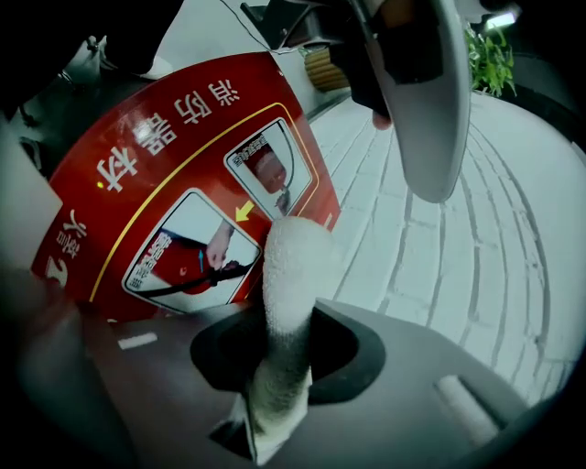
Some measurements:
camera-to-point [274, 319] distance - 72 mm
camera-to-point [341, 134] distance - 499 mm
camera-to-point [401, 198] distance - 221 mm
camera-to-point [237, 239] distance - 79 mm
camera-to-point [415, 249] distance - 164 mm
